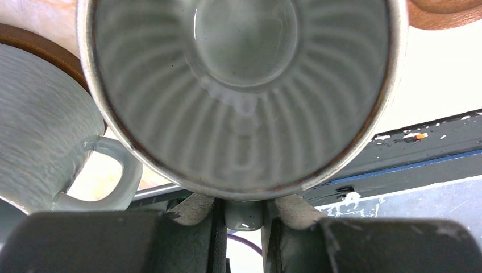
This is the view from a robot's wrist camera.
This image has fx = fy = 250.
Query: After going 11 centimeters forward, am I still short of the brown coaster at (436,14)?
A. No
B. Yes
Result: A.
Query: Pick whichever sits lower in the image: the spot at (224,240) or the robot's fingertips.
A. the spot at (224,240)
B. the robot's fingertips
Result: A.
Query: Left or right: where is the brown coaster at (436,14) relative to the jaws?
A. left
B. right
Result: B.
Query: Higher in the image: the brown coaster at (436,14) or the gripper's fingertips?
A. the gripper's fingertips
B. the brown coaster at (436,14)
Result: B.
